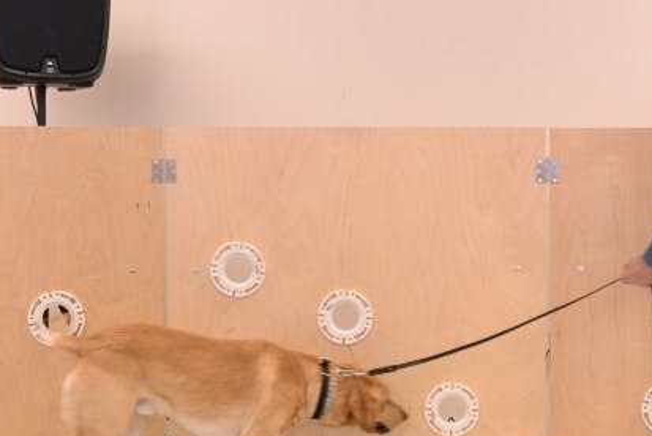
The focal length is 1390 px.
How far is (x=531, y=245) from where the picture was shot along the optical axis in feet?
15.8

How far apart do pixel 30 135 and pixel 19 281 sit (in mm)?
496

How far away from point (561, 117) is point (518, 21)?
449 millimetres

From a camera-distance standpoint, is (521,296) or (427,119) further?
(427,119)

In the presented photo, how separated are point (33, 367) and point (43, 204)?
0.55 metres

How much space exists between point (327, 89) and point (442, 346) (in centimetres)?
165

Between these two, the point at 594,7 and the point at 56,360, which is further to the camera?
the point at 594,7

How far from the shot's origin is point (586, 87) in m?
5.85

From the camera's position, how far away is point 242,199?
4876 millimetres

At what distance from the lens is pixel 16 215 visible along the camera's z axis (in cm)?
484

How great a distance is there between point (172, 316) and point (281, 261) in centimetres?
42

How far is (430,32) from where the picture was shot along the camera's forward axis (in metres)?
5.98

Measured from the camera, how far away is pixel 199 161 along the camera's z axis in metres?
4.89

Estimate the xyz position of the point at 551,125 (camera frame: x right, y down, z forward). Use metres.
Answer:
(0.97, -0.40, 5.92)

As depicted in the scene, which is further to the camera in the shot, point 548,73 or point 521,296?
point 548,73

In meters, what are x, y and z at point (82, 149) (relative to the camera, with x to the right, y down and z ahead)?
(-0.82, -0.23, 4.86)

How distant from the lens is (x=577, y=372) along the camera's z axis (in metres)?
4.79

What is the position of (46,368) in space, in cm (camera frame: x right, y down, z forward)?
(-93, 51, 480)

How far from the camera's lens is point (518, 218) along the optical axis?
4.81 meters

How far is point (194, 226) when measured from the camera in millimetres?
4885

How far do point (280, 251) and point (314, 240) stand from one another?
0.41 ft
